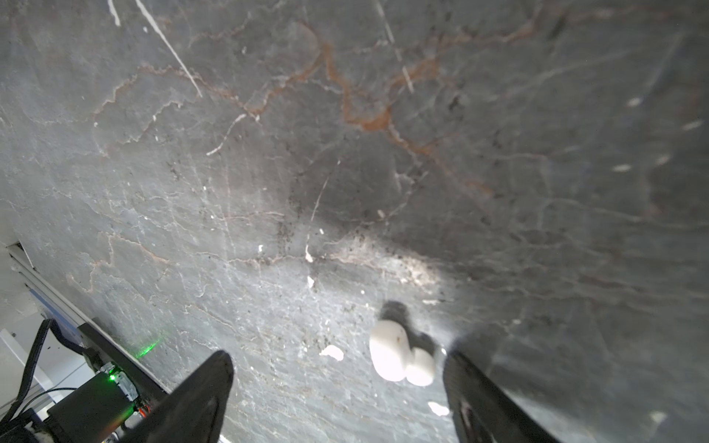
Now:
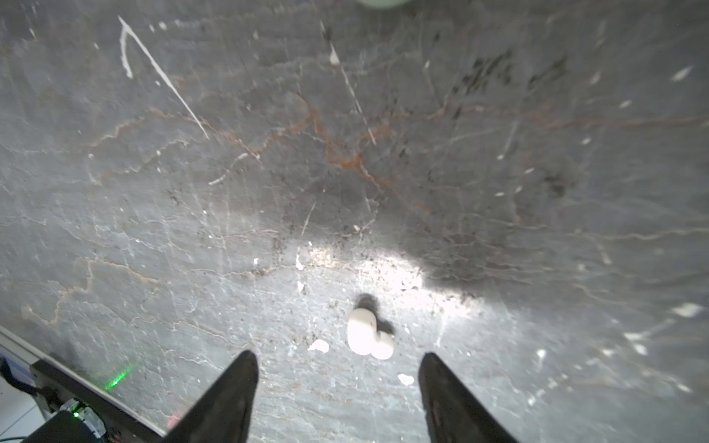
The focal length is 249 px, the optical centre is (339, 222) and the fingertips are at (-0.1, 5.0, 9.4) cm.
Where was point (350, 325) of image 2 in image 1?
[369, 335]
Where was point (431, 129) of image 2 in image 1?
[506, 61]
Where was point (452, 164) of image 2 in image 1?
[539, 117]
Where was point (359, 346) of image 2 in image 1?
[378, 363]
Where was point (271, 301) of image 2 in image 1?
[278, 295]
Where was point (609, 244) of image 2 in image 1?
out of view
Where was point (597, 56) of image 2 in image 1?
out of view
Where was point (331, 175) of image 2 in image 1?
[349, 140]
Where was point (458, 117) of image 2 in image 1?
[559, 35]
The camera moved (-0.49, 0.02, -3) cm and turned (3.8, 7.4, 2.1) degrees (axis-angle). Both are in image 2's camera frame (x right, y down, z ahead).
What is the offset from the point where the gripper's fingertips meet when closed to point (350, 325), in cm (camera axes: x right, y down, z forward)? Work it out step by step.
Same point in image 1: (369, 335)
Lens distortion: small
Corrected for the turn = (369, 335) rotated by (-3.8, -7.4, -2.1) degrees = (342, 354)
Disparity in y = 354 − 325 = 29 px
Pixels from centre = 354 − 222 = 132 px
Depth = (focal length × move down − pixels from centre × move ahead) / disparity = (249 × 0.02 − 132 × (-3)) / 29 = (4.98 − (-396)) / 29 = 400.98 / 29 = 13.8 cm
Right of the camera ≈ 0.6 cm
Down from the camera ≈ 5.4 cm
Offset = (right, down, depth) − fingertips = (0.6, 5.4, 13.8) − (-0.1, 5.0, 9.4) = (0.7, 0.4, 4.4) cm
Would the fingertips close on that exact spot? no
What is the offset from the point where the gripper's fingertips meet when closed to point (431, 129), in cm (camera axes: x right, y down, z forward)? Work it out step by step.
Same point in image 1: (506, 61)
Lens distortion: small
Corrected for the turn = (506, 61) rotated by (-3.8, -7.4, -2.1) degrees = (453, 89)
Disparity in y = 89 − 129 = -40 px
Pixels from centre = 89 − 222 = -133 px
Depth = (focal length × move down − pixels from centre × move ahead) / disparity = (249 × 0.02 − (-133) × (-3)) / (-40) = (4.98 − 399) / (-40) = -394.02 / (-40) = 9.9 cm
Right of the camera ≈ 3.7 cm
Down from the camera ≈ -3.4 cm
Offset = (right, down, depth) − fingertips = (3.7, -3.4, 9.9) − (-0.1, 5.0, 9.4) = (3.8, -8.4, 0.5) cm
Would the fingertips close on that exact spot? no
